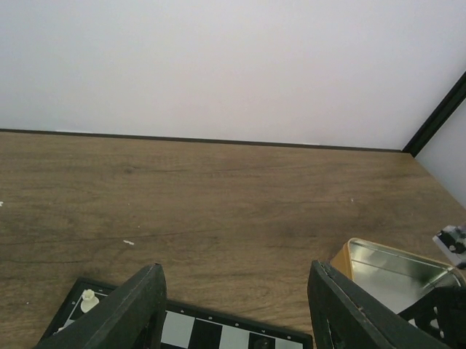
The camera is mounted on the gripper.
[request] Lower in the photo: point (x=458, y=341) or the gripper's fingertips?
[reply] Point (x=458, y=341).
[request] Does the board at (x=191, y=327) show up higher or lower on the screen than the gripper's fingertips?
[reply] Lower.
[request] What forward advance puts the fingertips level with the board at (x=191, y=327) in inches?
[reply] 5.6 in.
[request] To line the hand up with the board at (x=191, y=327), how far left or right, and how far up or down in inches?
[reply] Left by 2.0 in, down by 8.4 in.
